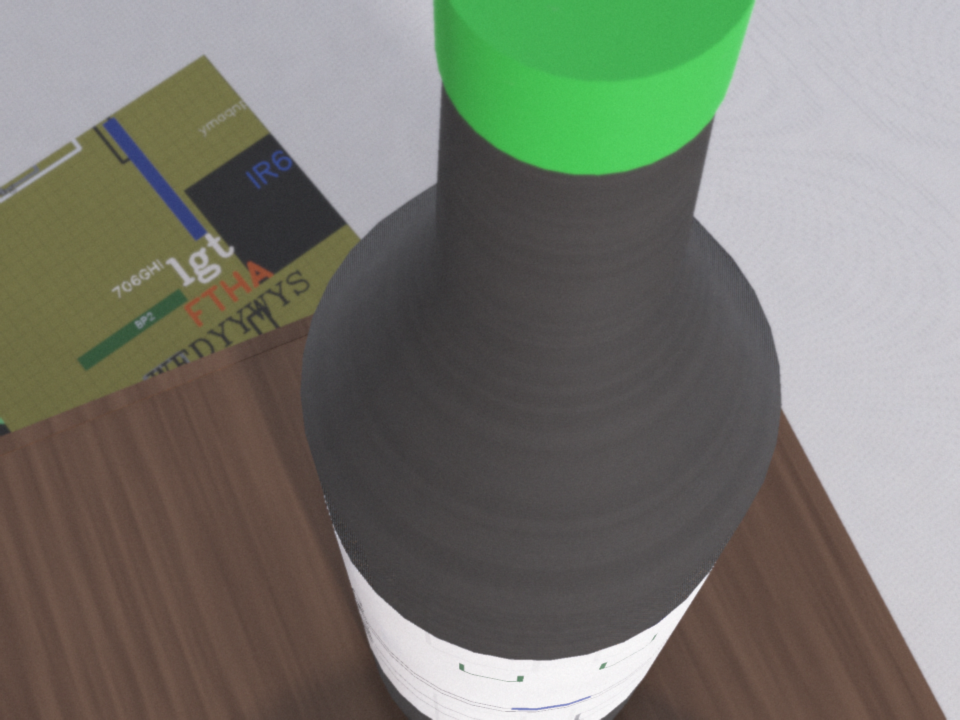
<question>Camera-to-spot at <82, 156> range (mm)? Roughly is fine.</question>
<answer>~1152 millimetres</answer>
<question>Camera-to-spot at <711, 651> range (mm)? Roughly is fine.</question>
<answer>~418 millimetres</answer>
<question>Camera-to-bottle at <545, 366> range (mm)? Roughly is fine.</question>
<answer>~195 millimetres</answer>
<question>Camera-to-spot at <655, 156> range (mm)? Roughly is fine.</question>
<answer>~150 millimetres</answer>
<question>Camera-to-spot at <442, 409> range (mm)? Roughly is fine.</question>
<answer>~208 millimetres</answer>
